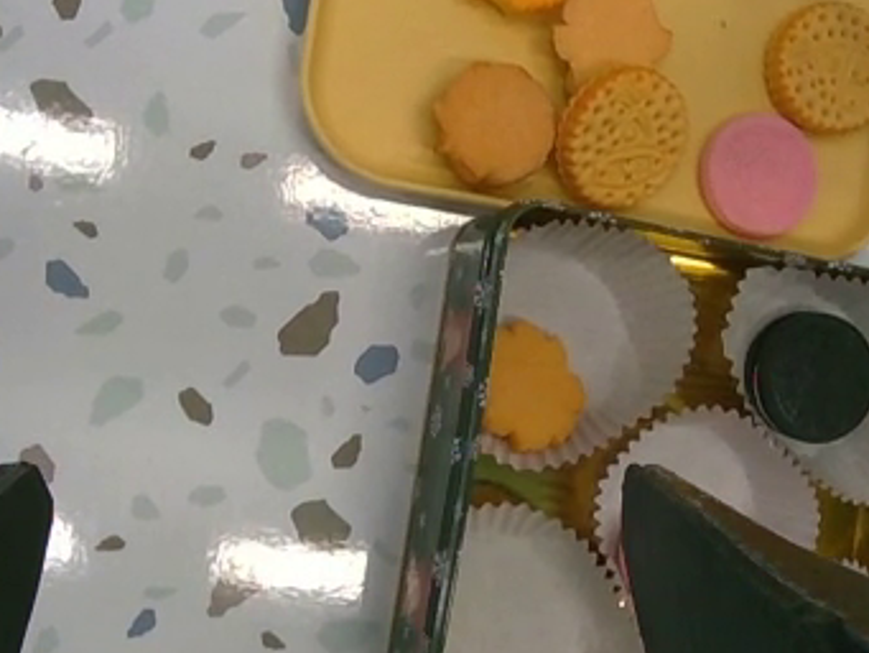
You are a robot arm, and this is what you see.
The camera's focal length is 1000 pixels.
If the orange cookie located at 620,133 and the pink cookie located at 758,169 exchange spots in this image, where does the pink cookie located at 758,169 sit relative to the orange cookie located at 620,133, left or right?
Left
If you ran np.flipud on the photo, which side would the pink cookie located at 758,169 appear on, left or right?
Right
